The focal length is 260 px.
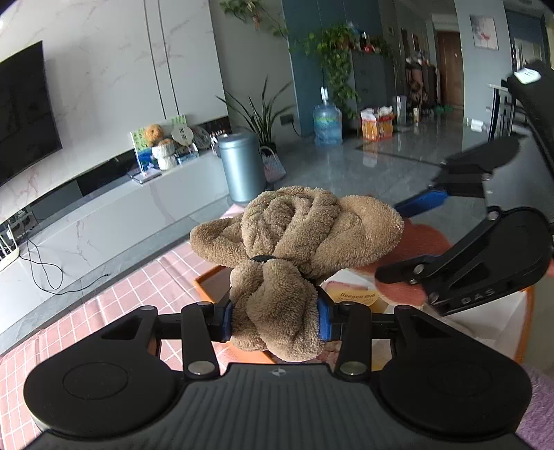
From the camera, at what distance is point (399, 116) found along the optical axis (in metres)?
2.871

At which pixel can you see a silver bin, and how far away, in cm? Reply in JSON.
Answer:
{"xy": [241, 168], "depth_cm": 146.8}

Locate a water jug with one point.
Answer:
(327, 126)

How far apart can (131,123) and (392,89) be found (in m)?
2.980

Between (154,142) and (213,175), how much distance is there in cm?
43.7

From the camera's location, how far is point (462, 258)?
4.67 inches

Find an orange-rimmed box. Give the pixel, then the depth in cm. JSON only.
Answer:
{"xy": [204, 287], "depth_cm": 23.8}

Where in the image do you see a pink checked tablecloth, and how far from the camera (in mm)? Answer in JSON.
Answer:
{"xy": [114, 305], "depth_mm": 375}

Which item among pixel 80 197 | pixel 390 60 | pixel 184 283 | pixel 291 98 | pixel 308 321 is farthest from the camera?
pixel 390 60

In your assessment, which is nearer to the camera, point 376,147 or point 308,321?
point 308,321

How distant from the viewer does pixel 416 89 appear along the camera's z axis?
363.2 cm

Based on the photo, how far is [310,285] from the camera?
0.125m

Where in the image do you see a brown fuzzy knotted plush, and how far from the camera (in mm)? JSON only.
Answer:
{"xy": [298, 235], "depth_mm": 133}

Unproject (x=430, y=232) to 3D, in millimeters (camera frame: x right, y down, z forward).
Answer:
(125, 1, 185)

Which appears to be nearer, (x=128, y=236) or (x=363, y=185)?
(x=128, y=236)

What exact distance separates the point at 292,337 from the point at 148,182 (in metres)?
1.433

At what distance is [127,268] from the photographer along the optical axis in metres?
1.176

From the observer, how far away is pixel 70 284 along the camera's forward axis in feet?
3.544

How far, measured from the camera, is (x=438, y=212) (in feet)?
3.993

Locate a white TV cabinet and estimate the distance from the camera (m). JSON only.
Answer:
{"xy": [104, 215], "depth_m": 1.151}

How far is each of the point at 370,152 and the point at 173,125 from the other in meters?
1.589

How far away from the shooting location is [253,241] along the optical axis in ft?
0.462

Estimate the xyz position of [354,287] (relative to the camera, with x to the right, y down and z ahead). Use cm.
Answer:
(9.3, 7.0, 30.4)
